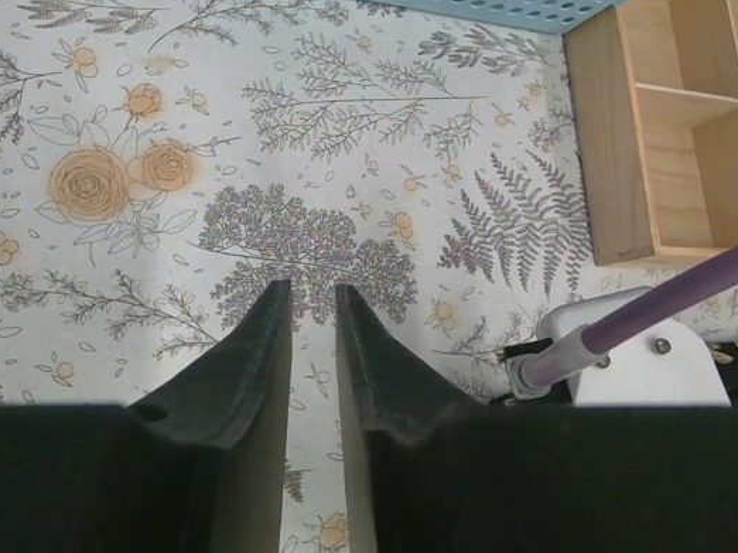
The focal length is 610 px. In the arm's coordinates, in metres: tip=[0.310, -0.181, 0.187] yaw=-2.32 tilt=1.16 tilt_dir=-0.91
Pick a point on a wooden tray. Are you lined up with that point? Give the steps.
Wooden tray: pixel (735, 96)
Where the gripper would land if lowered vertically: (201, 340)
Error right in the image ≈ 0.367 m
Error up in the image ≈ 0.179 m
Image right, in the arm's axes = (cos(yaw), sin(yaw)) = (cos(-2.32), sin(-2.32)) = (-0.681, -0.732)
Image up, in the arm's axes = (-sin(yaw), cos(yaw)) = (0.732, -0.681)
Move = error right × image right + error up × image up = 0.367 × (-0.681, -0.732) + 0.179 × (0.732, -0.681) = (-0.119, -0.391) m
Goal = tip + move = (0.310, -0.181) + (-0.119, -0.391) = (0.191, -0.572) m
Length of the move = √((-0.119)² + (-0.391)²) = 0.409 m
Lined up (within 0.02 m)? 0.409 ≥ 0.02, so no
